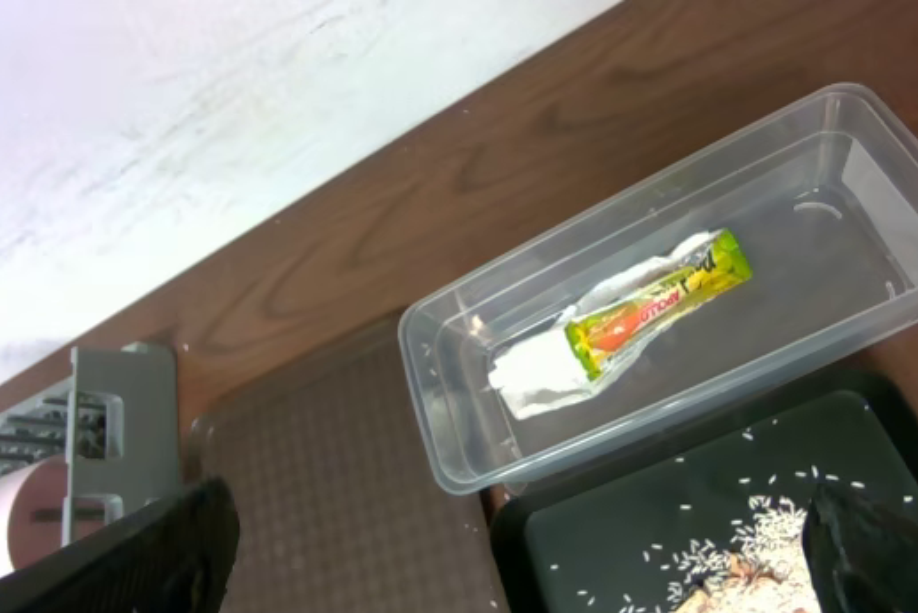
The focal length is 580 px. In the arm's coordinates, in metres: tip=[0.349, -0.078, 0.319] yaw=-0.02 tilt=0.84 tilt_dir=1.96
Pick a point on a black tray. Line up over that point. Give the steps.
Black tray: pixel (831, 423)
Spot straight below the gripper: (710, 516)
Offset right in the image ≈ 0.080 m
Offset up in the image ≈ 0.057 m
Image right, in the arm's axes = (cos(yaw), sin(yaw)) = (cos(-0.02), sin(-0.02)) = (1.000, -0.020)
Image up, in the arm's axes = (-sin(yaw), cos(yaw)) = (0.020, 1.000)
Move = offset right * image right + offset up * image up = 0.080 * (1.000, -0.020) + 0.057 * (0.020, 1.000) = (0.081, 0.055) m
New position = tip + move = (0.349, -0.078) + (0.081, 0.055) = (0.430, -0.023) m
Distance to move = sqrt(0.081^2 + 0.055^2) = 0.098 m
Lined up before the move (within 0.02 m)? 0.098 >= 0.02, so no
